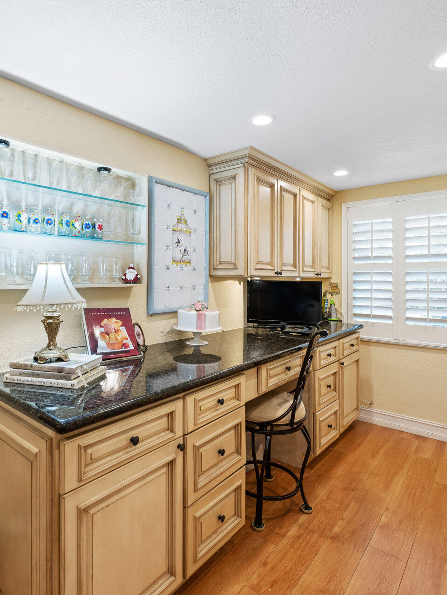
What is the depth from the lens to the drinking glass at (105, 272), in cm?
169.5
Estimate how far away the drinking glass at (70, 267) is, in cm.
165.5
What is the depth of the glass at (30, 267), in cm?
158.3
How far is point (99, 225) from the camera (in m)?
1.716
